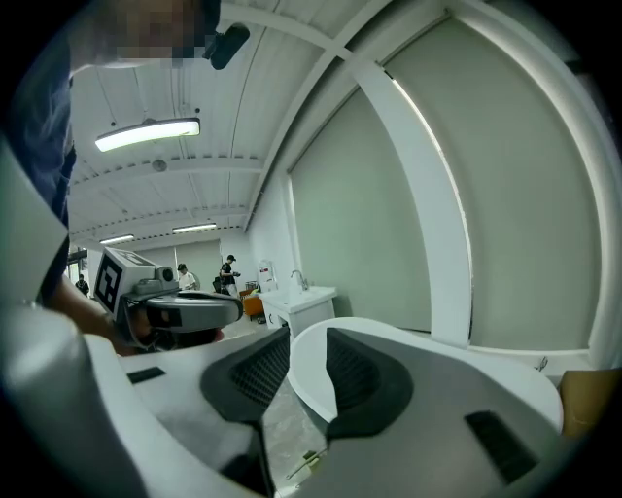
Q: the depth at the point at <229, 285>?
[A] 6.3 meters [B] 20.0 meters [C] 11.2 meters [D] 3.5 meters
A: D
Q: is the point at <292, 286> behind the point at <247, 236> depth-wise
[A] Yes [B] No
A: B
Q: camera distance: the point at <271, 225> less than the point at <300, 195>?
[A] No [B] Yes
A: A
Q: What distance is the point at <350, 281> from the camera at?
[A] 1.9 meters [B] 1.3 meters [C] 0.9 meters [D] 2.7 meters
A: B
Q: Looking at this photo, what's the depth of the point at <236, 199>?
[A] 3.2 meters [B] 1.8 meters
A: A
